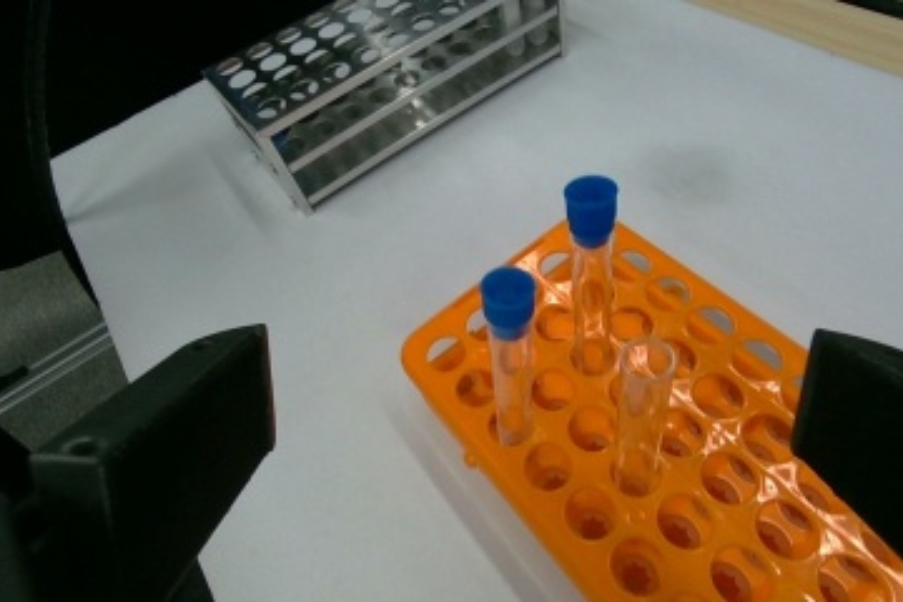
Which has the larger distance to the camera, the orange rack located at [743, 533] or the metal rack located at [364, 76]?
A) the metal rack
B) the orange rack
Answer: A) the metal rack
Does the blue cap located at [593, 189] fit in 3cm of space side to side?
A) Yes
B) No
Answer: A) Yes
Find the distance between the blue cap located at [593, 189] and the camera.
A) 27cm
B) 10cm
C) 45cm
D) 17cm
Answer: D) 17cm
Give me the longest visible dimension of the blue cap located at [593, 189]. (in centimeters) A rough figure will do.
Answer: 2cm
